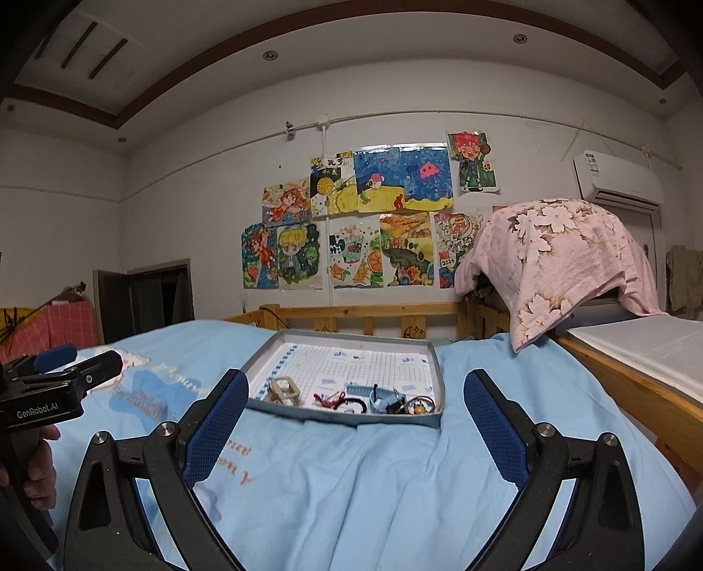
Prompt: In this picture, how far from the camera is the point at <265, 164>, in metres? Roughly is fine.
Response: The camera is 1.43 metres from the point at <265, 164>.

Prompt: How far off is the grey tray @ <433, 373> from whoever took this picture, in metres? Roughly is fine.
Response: 0.49 metres, roughly.

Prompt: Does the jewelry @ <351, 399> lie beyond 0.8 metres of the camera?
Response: no

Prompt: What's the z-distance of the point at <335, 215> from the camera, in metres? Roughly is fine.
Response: Depth: 1.37 metres.

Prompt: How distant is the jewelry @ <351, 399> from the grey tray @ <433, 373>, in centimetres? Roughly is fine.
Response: Just about 17 centimetres.

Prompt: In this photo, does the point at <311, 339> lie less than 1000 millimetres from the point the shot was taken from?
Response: yes

